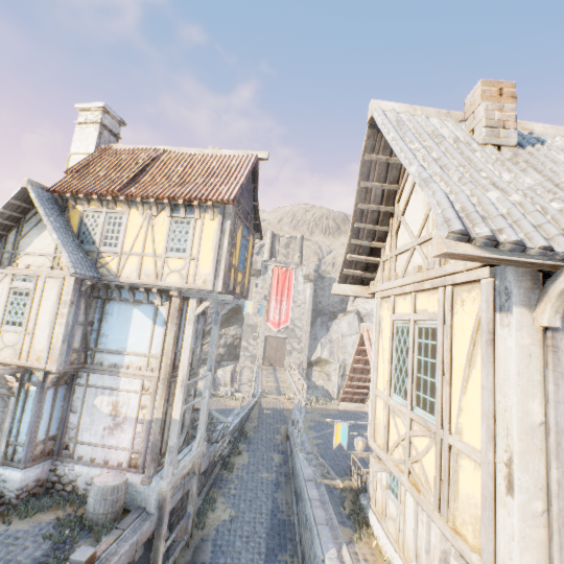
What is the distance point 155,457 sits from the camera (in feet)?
36.1

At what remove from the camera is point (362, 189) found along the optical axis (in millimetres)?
6252

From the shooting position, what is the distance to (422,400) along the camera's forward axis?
15.8 feet

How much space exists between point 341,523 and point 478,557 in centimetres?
929

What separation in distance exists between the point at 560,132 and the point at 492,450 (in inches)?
222

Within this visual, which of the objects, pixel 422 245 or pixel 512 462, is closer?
pixel 512 462

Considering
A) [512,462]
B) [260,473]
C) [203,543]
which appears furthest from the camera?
[260,473]

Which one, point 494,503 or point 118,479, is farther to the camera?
point 118,479

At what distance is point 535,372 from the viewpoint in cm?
314

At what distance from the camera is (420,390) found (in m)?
4.90

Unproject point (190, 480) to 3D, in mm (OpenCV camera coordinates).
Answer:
(-3488, 7574, 13340)

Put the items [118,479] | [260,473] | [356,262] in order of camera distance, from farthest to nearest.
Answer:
[260,473] > [118,479] > [356,262]

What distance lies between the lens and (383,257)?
673 centimetres

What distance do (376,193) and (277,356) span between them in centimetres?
4134

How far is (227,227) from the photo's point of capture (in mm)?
11362

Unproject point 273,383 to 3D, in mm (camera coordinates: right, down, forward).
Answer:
(-837, 9844, 33319)

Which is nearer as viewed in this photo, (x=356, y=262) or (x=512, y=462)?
(x=512, y=462)

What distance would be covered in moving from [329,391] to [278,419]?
2081cm

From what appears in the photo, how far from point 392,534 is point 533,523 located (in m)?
8.56

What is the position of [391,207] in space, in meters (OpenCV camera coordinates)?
(2.13, -1.47, 6.40)

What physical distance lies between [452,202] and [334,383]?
42.8 m

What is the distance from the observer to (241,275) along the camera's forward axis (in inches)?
533

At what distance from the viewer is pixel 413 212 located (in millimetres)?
5596
